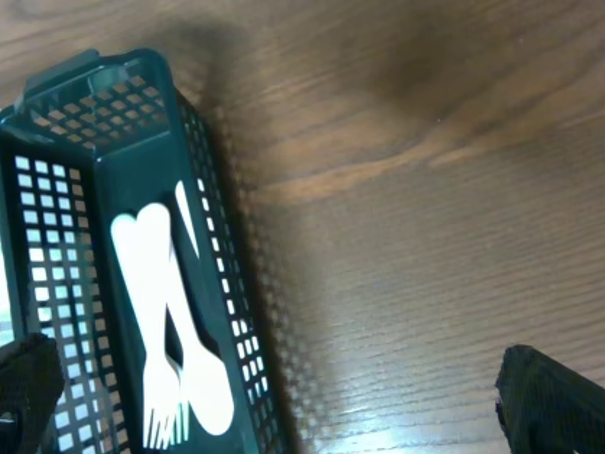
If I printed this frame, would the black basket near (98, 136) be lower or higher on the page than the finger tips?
The black basket near (98, 136) is higher in the frame.
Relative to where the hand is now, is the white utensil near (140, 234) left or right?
Left, as far as I can tell.
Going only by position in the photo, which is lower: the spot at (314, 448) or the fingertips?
In the photo, the spot at (314, 448) appears lower than the fingertips.
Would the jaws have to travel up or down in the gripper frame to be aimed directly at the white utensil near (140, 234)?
It's down.
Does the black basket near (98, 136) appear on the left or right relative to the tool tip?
Left.
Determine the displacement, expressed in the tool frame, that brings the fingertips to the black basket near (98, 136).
The gripper should go 126 mm to the left, 22 mm down and 247 mm forward.
